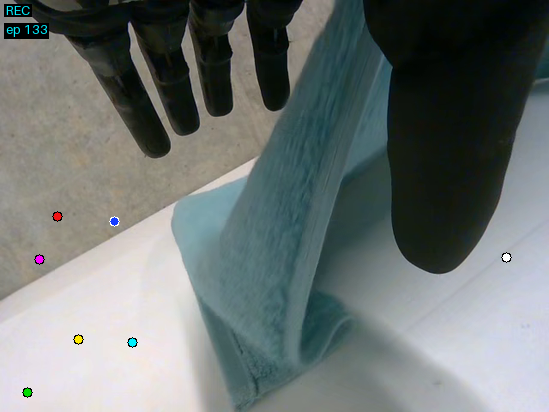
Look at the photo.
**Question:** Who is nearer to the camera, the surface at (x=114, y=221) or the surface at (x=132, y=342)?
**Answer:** surface at (x=132, y=342)

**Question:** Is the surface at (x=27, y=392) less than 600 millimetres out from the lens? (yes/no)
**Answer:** Yes

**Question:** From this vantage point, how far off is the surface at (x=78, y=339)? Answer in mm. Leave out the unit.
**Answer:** 295

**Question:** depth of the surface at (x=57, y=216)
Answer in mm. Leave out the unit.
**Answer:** 574

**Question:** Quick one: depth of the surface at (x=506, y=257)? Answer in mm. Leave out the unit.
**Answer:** 174

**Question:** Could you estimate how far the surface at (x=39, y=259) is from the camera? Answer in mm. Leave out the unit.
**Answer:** 578

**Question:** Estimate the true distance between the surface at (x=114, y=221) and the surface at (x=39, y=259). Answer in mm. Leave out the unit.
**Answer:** 136

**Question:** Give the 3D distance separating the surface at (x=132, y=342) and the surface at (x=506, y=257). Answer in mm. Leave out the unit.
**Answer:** 250

